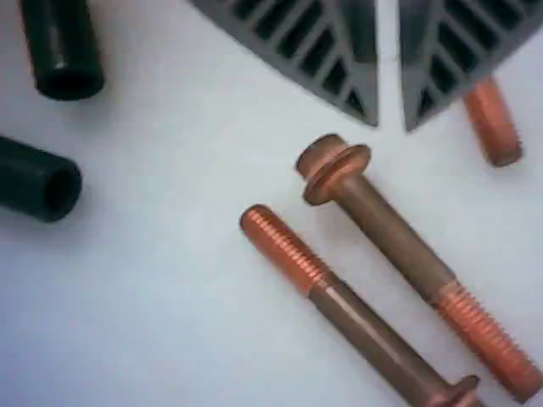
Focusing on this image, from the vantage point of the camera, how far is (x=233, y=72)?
0.20 m

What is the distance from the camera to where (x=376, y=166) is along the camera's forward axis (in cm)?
21.7

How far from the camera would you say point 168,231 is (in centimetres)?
21.3

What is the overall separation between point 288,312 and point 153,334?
8.1 centimetres

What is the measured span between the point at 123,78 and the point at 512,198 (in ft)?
0.75

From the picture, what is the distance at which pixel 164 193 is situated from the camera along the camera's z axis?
20.8cm

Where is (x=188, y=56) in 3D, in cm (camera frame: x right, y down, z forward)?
(-4.1, -7.4, 19.2)

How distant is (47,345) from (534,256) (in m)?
0.30

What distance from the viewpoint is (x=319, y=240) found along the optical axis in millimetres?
225

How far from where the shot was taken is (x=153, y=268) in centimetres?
21.8

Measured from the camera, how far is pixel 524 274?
24.6 cm

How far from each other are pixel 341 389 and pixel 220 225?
0.14 metres

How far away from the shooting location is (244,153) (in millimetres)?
207

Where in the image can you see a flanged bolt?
(373,216)

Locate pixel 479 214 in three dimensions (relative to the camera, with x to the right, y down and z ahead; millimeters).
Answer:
(125, 7, 231)
